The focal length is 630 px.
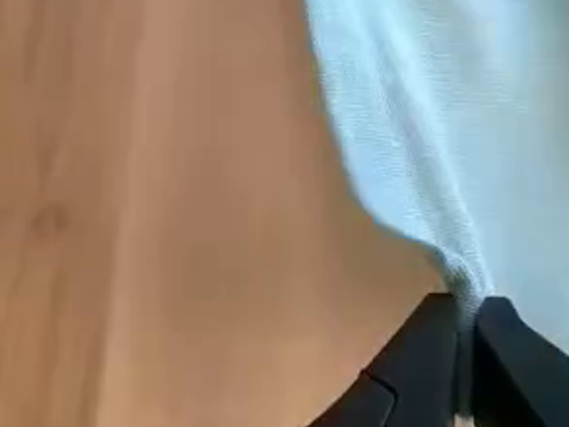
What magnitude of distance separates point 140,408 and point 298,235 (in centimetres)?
6.0

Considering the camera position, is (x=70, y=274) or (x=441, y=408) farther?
(x=70, y=274)

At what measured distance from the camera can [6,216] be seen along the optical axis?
17.6cm

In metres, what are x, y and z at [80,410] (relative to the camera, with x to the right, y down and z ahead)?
(-0.050, 0.050, 0.171)

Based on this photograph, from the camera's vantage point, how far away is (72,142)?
0.582 feet

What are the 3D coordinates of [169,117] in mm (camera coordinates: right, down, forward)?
(-29, -26, 178)

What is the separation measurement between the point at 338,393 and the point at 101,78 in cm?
10.5

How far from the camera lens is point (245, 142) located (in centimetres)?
17.7

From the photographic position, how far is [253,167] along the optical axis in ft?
0.577

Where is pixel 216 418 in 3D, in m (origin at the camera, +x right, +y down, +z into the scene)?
(-0.017, 0.053, 0.170)

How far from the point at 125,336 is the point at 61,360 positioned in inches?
0.64

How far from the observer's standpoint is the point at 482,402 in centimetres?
8.5

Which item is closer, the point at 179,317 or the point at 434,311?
the point at 434,311

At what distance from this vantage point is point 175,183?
0.578 feet

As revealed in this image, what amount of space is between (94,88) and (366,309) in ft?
0.305

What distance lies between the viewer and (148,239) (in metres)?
0.175

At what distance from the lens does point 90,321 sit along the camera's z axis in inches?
6.82

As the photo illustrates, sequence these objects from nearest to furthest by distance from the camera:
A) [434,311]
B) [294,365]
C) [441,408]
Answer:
[441,408] → [434,311] → [294,365]

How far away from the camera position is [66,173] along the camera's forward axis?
0.177 metres

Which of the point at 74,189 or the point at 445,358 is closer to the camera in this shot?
the point at 445,358

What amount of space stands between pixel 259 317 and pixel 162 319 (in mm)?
25

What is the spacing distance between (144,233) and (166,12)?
0.060 m

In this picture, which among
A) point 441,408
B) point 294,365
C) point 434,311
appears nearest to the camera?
point 441,408
